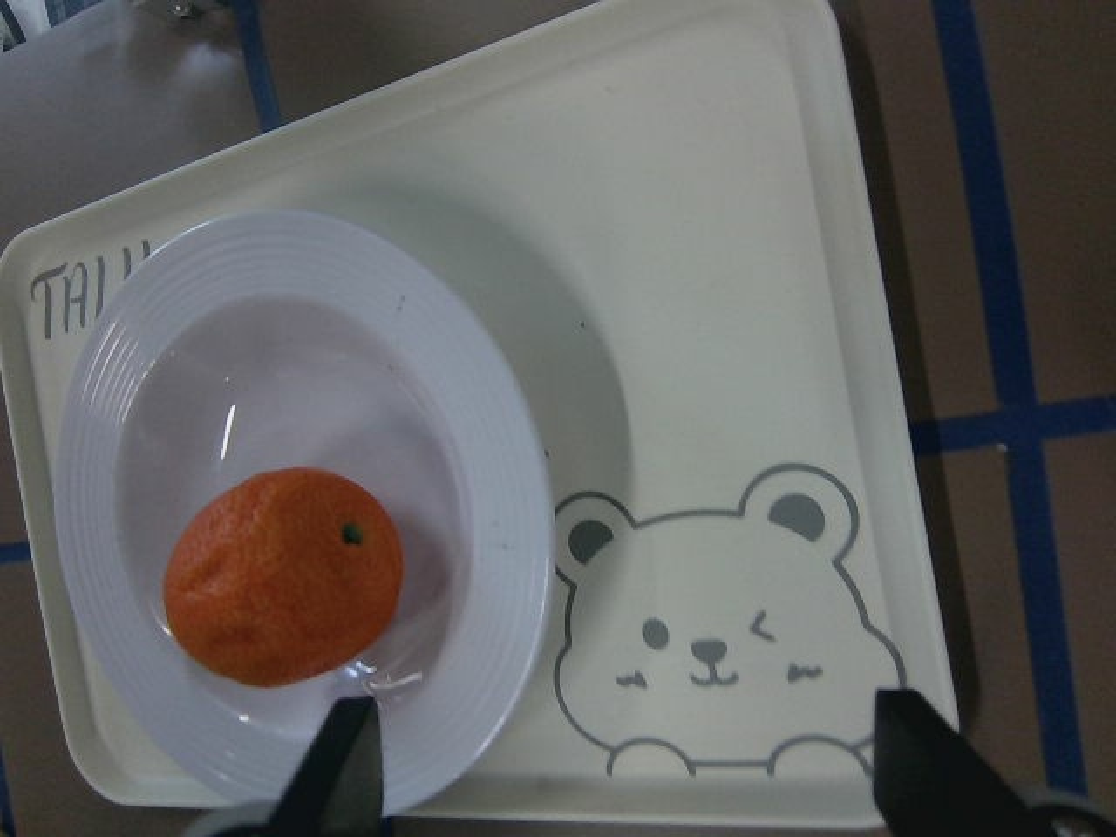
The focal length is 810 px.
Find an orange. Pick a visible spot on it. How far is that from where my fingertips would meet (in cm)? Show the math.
Where the fingertips would meet: pixel (621, 710), depth ≈ 16.0 cm
Orange: pixel (285, 574), depth ≈ 25.4 cm
Forward = object depth - fingertip depth = 25.4 - 16.0 = 9.4 cm
Right of the fingertips ≈ -9.8 cm
Down from the fingertips ≈ -0.9 cm
Total distance = sqrt(forward^2 + right^2 + down^2) = sqrt(9.4^2 + (-9.8)^2 + (-0.9)^2) = 13.6 cm
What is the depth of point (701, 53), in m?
0.253
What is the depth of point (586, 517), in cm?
27.7
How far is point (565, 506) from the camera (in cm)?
28.0
